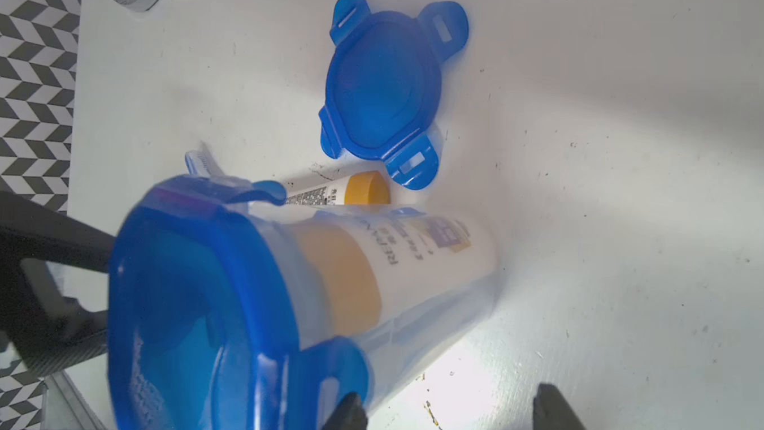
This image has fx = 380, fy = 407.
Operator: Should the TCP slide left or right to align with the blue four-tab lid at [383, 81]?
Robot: Left
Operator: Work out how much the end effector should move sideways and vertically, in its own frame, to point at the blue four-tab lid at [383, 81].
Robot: 1.1 inches to the left, 1.7 inches up
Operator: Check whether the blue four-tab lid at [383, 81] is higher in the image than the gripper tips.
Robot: Yes
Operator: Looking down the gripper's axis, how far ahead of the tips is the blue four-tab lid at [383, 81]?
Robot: 6.9 inches
